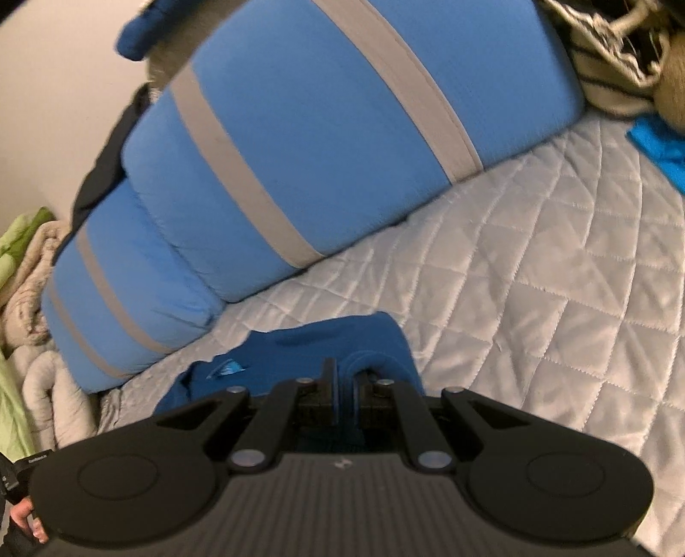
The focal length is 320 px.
1. Find a quilted bed and give the pixel.
(x=534, y=274)
2. Which has the larger depth value, the surface at (x=417, y=486) or the surface at (x=569, y=166)?
the surface at (x=569, y=166)
3. Pick the nearer of the surface at (x=130, y=145) and the surface at (x=438, y=310).
the surface at (x=438, y=310)
